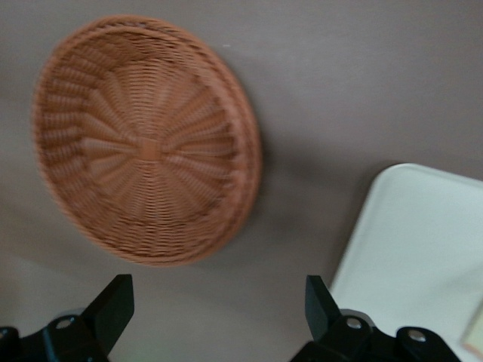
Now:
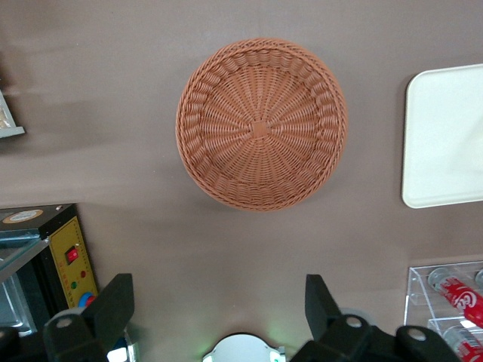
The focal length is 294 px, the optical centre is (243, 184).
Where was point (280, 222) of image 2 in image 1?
[155, 275]
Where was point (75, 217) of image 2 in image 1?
out of view
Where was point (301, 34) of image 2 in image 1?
[246, 40]
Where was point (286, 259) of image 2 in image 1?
[152, 319]
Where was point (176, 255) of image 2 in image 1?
[31, 255]
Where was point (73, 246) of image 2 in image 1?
out of view
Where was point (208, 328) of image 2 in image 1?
hidden
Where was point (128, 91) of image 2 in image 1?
[12, 36]
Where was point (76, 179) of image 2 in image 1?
out of view
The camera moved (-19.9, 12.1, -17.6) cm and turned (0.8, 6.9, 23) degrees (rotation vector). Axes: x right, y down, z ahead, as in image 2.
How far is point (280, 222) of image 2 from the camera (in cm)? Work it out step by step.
Match in image 1: (155, 275)
Lens distortion: small
With the camera's turn undone = (155, 275) rotated by (-0.8, -6.9, -23) degrees = (161, 318)
Parallax in x = 161 − 280 = -119 px
Pixels from centre = 161 − 243 = -82 px
Depth = (focal length × move right − pixels from centre × move ahead) ÷ parallax = (294 × (-19.9) − (-82) × (-17.6)) ÷ (-119) = (-5850.6 − 1443.2) ÷ (-119) = -7293.8 ÷ (-119) = 61.3 cm
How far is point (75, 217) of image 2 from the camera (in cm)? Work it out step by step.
Match in image 1: out of view, so can't triangulate
Estimated depth ≈ 58.5 cm
